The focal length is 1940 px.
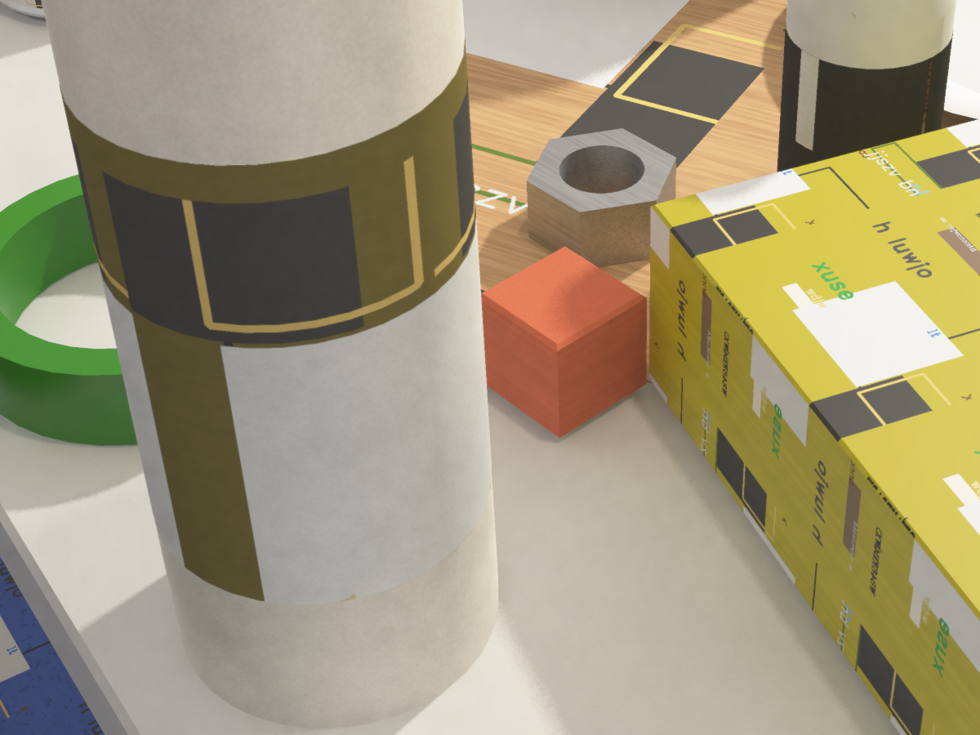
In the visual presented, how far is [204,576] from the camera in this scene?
0.410m

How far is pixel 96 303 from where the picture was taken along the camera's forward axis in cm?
55.5

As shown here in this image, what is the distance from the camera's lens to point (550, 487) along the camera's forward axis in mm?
487

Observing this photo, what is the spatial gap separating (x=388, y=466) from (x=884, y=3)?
199 mm

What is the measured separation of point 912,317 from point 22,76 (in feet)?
1.126

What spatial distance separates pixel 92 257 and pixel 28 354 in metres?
0.075

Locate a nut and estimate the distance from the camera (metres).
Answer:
[599,216], 0.544 metres

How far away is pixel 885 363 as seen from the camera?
16.86 inches

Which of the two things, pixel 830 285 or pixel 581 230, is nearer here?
pixel 830 285

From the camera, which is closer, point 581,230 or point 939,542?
point 939,542

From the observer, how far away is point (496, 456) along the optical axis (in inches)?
19.57

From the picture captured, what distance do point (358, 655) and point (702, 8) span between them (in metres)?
0.327

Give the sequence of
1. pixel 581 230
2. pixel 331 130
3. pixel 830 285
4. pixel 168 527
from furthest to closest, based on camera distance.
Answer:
pixel 581 230
pixel 830 285
pixel 168 527
pixel 331 130

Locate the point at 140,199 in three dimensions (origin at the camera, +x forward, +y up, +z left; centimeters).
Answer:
(34.7, 3.0, 6.3)

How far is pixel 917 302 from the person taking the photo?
1.458 feet

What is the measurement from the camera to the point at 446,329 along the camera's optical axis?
0.380 m

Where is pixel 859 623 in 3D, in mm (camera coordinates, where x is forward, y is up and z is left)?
(425, -56, -81)

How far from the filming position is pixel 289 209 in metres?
0.342
